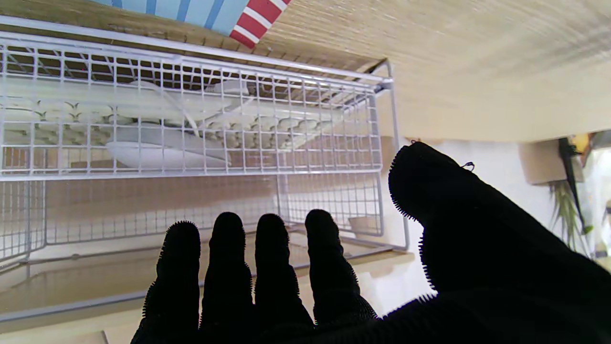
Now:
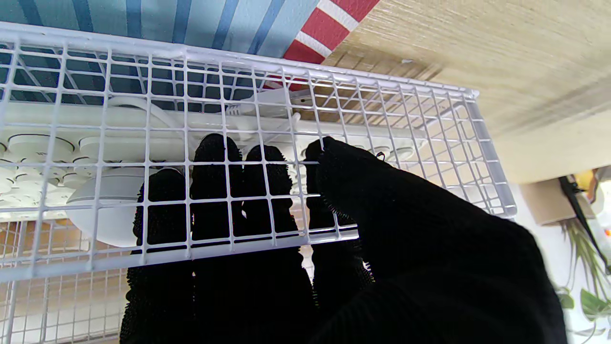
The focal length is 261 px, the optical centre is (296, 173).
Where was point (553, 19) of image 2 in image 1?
out of view
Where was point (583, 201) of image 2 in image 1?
[576, 164]
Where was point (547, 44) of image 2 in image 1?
out of view
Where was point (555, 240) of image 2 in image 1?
[541, 198]
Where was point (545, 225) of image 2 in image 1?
[536, 184]
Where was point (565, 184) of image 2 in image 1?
[564, 146]
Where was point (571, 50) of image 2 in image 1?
out of view
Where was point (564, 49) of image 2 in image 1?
out of view
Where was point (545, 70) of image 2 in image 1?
out of view
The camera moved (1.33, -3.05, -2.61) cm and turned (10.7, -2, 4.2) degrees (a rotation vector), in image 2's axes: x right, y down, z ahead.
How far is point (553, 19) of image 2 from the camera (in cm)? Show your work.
In image 1: out of view, so can't triangulate
Depth ≈ 13.9 cm
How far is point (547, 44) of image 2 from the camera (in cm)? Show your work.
In image 1: out of view, so can't triangulate
Depth ≈ 16.0 cm
